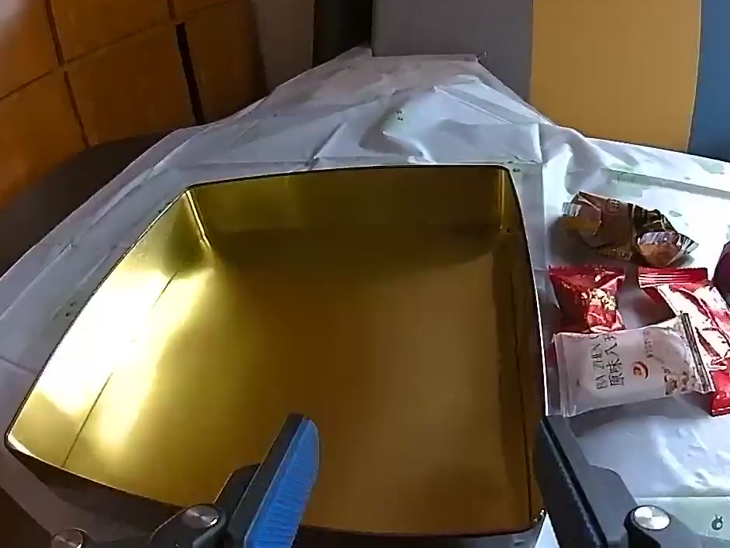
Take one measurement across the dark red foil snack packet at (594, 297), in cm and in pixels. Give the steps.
True size ≈ 3.9 cm
Edges: (556, 299), (617, 297)
Size in pixels = √((617 - 556)² + (299 - 297)²) = 61 px
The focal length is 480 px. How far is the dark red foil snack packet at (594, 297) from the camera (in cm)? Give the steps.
Distance from the camera = focal length · true size / size in pixels = 480 · 3.9 / 61 = 30.7 cm
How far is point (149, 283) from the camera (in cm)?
32.7
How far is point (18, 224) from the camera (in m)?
0.50
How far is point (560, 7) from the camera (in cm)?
85.8
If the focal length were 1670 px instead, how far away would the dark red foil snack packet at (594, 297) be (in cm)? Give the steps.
Distance from the camera = focal length · true size / size in pixels = 1670 · 3.9 / 61 = 106.8 cm
